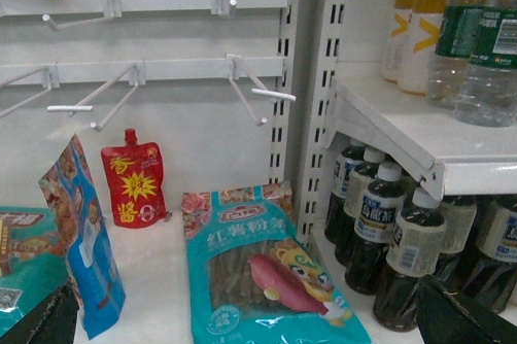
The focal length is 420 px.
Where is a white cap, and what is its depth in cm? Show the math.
Location: (420, 199)
Edge pixels: (414, 192), (433, 208)
Span in the image = sqrt((433 - 414)**2 + (208 - 192)**2) = 25 px
Actual span ~ 2.9 cm
Distance from the camera = focal length * actual span / span in the image = 420 * 2.9 / 25 = 48.7 cm
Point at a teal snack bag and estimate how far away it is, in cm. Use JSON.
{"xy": [267, 305], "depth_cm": 50.2}
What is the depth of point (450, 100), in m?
0.50
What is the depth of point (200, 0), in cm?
58.7
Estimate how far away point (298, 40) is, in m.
0.67
